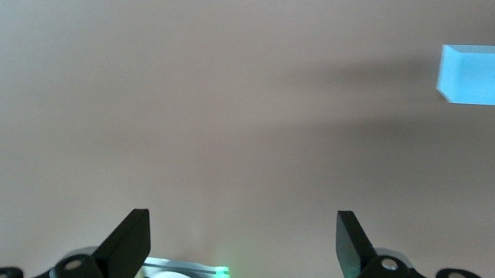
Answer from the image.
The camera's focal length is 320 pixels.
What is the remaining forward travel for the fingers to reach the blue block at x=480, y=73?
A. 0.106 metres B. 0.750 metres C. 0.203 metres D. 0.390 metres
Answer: C
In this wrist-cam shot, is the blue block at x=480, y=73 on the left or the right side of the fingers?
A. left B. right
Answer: B
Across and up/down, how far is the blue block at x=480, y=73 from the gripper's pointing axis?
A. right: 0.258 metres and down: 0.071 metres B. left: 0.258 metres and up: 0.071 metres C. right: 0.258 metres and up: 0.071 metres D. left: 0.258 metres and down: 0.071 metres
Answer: C
